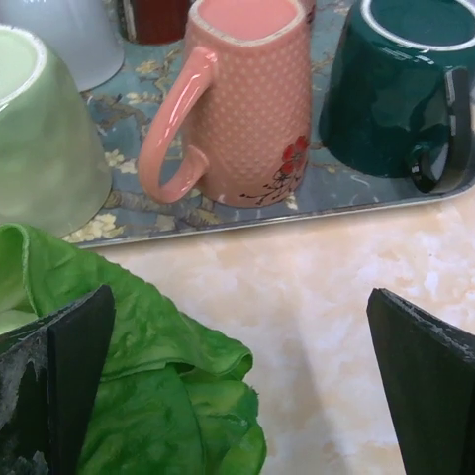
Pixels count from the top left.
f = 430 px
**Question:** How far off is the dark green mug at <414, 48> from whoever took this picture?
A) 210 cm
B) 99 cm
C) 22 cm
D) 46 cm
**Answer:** C

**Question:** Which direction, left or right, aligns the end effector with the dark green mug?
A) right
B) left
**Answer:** A

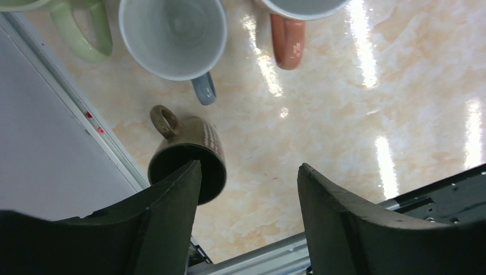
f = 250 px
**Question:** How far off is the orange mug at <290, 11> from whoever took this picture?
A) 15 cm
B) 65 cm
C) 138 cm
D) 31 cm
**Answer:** A

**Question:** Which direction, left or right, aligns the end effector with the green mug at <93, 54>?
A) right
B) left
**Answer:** B

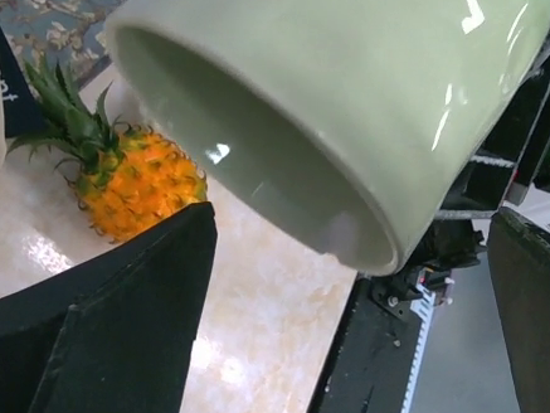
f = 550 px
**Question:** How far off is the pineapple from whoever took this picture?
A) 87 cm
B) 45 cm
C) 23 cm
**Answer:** B

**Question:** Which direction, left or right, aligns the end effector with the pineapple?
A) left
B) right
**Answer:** A

